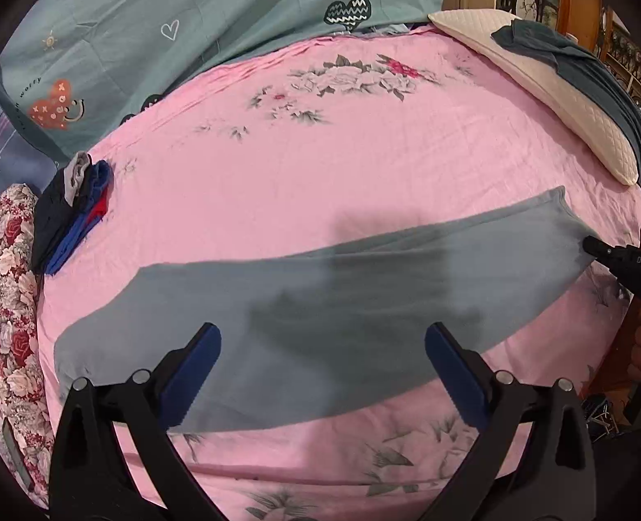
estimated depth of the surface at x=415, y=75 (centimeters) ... 36.2
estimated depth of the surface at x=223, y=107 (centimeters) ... 36.8
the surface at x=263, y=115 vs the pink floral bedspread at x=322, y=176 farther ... surface at x=263, y=115
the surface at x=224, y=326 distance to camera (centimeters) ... 21.2
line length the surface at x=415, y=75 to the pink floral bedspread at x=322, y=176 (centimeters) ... 32.8
